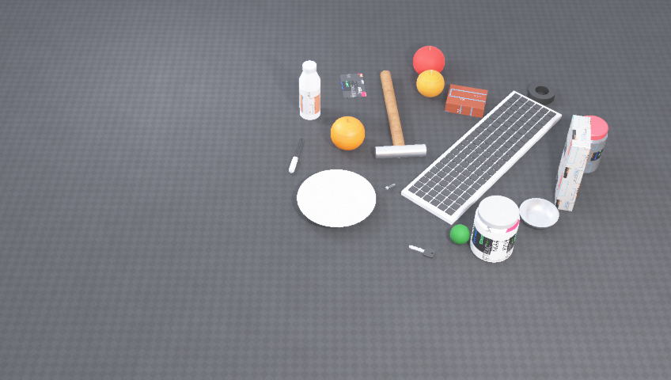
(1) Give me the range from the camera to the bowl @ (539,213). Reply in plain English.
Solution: The camera is separated from the bowl @ (539,213) by 1.86 m.
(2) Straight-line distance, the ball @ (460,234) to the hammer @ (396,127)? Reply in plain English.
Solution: As the crow flies, the ball @ (460,234) to the hammer @ (396,127) is 0.34 m.
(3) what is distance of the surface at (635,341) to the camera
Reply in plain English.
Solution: The surface at (635,341) lies at roughly 1.65 m from the camera.
